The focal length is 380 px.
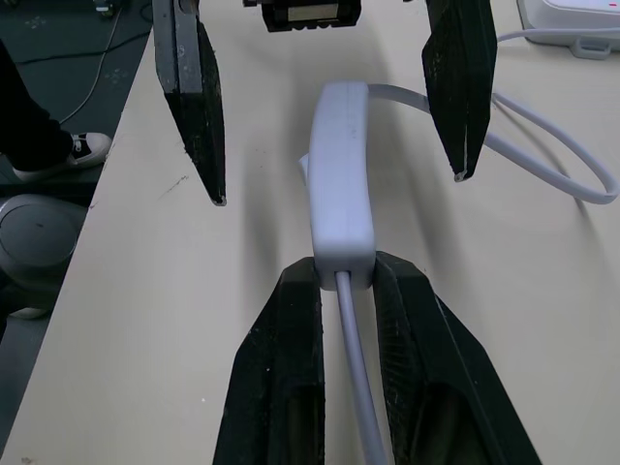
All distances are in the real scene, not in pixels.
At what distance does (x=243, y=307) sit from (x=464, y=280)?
9.6 cm

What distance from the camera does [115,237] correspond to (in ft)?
0.590

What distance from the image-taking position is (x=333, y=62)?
0.760ft

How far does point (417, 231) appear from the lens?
17.8 cm

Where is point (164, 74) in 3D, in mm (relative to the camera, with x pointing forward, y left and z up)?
(101, 37, 42)

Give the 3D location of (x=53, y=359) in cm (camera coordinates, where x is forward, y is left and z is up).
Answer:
(15.4, 10.2, -5.2)

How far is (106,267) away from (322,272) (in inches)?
4.91

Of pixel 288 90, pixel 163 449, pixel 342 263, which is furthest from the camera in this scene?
pixel 288 90

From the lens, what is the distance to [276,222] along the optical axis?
182mm

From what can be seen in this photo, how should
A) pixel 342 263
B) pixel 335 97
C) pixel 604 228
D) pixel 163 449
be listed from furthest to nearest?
pixel 604 228 → pixel 163 449 → pixel 335 97 → pixel 342 263

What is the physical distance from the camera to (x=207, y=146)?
0.104 m

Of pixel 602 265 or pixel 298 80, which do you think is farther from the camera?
pixel 298 80

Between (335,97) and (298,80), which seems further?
(298,80)

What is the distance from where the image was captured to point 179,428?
0.141 metres

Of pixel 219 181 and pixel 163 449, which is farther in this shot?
pixel 163 449

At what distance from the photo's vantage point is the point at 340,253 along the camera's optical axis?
87mm

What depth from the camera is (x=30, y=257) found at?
0.992 feet

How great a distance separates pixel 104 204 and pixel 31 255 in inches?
6.63

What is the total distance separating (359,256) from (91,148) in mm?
1251

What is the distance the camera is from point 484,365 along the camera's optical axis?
63mm

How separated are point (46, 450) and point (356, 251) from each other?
0.461 ft

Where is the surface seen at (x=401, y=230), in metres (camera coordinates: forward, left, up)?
(0.178, -0.045, 0.001)

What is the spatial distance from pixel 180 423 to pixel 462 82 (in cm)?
15.0
